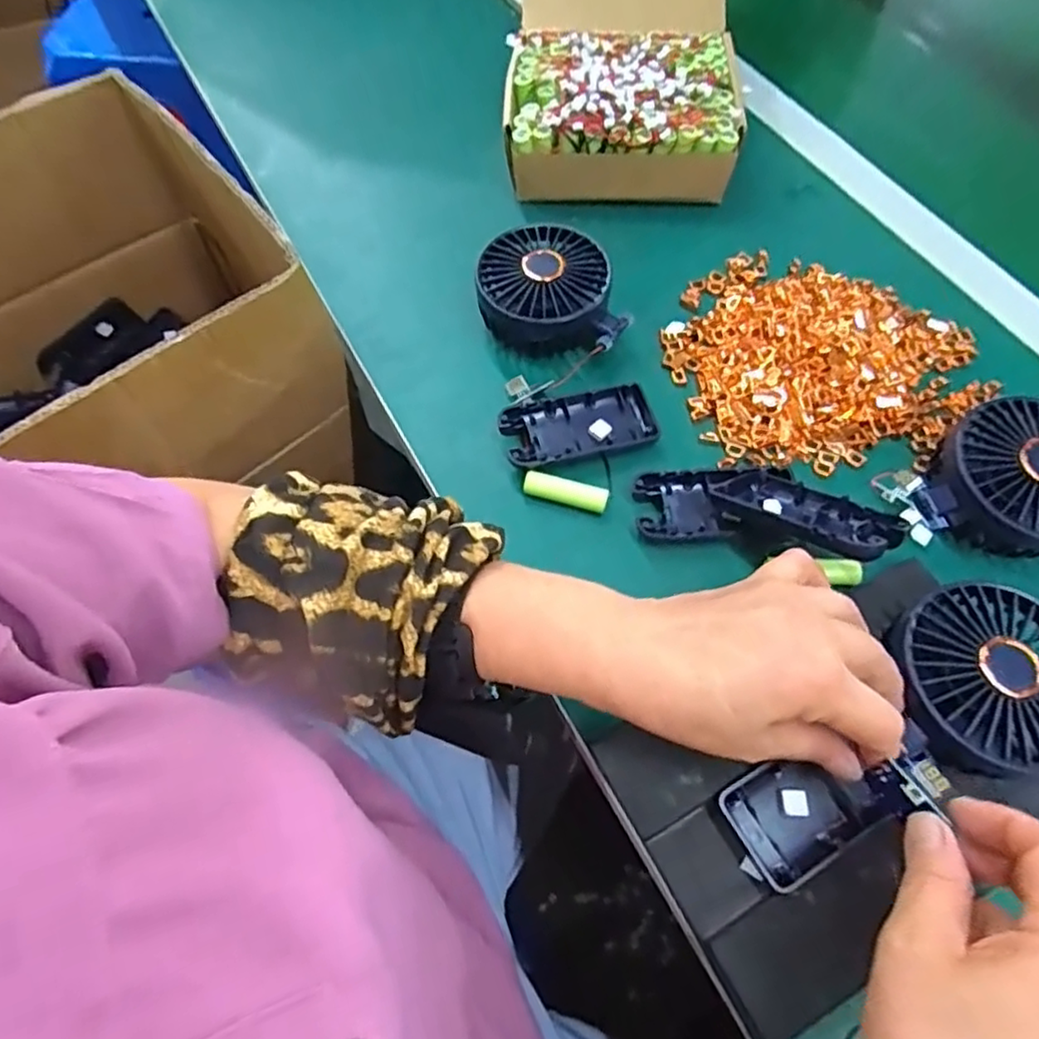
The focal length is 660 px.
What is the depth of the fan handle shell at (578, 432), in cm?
41.0
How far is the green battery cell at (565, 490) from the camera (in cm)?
39.2
